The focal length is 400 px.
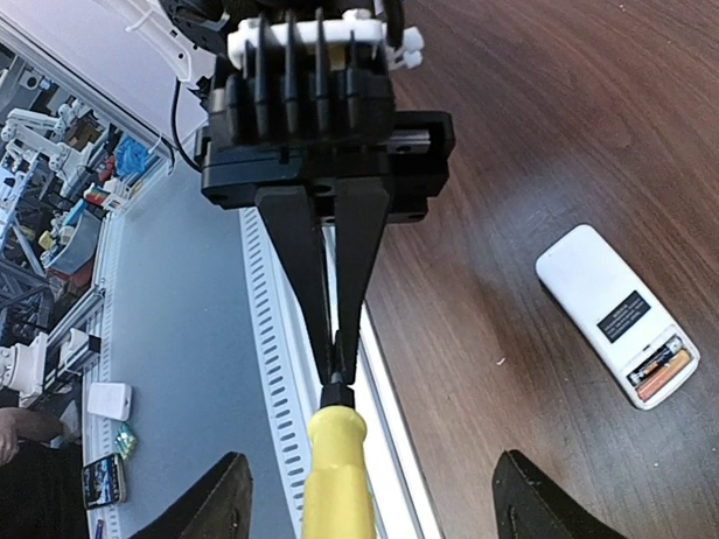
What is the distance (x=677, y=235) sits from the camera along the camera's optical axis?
226mm

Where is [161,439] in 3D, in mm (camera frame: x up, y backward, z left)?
(-210, -419, 245)

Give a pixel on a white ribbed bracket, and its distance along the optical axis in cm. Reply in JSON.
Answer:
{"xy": [305, 34], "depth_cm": 6.5}

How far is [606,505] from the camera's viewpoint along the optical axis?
18.9cm

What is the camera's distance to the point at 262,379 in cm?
37.3

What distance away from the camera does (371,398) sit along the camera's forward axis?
30.9 cm

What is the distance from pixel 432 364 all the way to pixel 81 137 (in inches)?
78.17

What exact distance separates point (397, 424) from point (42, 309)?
3232mm

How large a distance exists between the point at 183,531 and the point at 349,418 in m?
0.063

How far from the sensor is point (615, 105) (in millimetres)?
286

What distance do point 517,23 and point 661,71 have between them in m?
0.185

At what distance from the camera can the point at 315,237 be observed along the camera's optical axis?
0.139m

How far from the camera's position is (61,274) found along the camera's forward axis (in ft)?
5.062

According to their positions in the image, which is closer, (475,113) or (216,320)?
(475,113)

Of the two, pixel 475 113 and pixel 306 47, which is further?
pixel 475 113

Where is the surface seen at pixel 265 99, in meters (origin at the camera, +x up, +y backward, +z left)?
(0.031, -0.066, 0.017)

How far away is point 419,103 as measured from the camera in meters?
0.411

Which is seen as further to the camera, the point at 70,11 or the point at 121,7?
the point at 70,11
